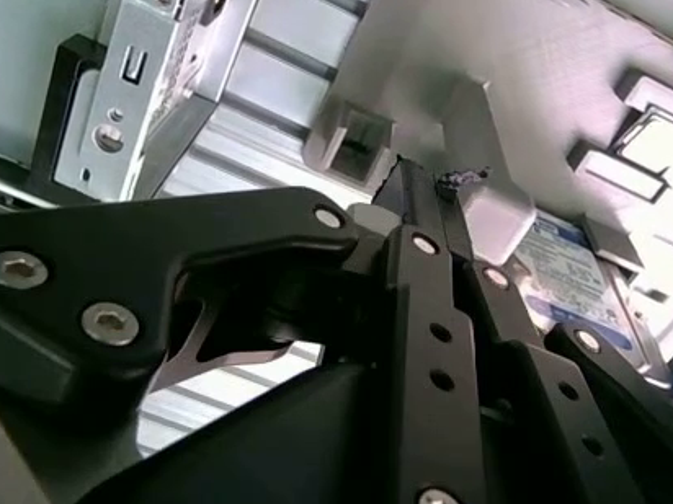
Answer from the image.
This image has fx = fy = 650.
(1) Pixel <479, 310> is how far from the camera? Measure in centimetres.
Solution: About 11.6 centimetres
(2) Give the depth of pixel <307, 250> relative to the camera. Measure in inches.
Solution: About 4.2 inches
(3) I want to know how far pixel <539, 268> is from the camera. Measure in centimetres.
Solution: About 32.0 centimetres
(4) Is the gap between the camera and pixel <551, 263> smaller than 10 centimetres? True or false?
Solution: False
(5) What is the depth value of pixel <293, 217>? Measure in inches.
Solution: About 4.4 inches
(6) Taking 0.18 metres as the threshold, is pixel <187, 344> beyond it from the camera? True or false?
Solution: False
